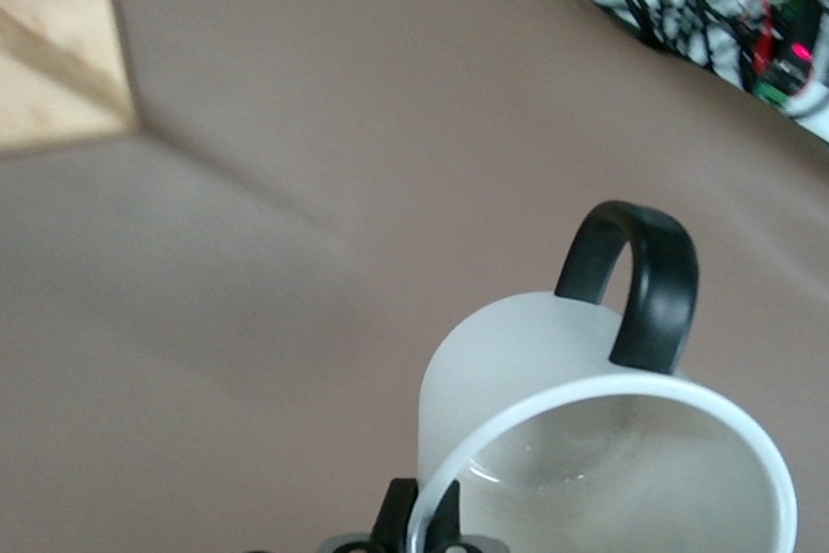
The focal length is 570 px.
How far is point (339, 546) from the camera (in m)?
0.12
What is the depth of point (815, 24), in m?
0.47
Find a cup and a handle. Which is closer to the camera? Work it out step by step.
Cup: at (587, 454), depth ≈ 21.3 cm
Handle: at (664, 272), depth ≈ 12.5 cm
Depths: 12.5 < 21.3
Answer: handle
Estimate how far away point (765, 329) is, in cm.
47.7
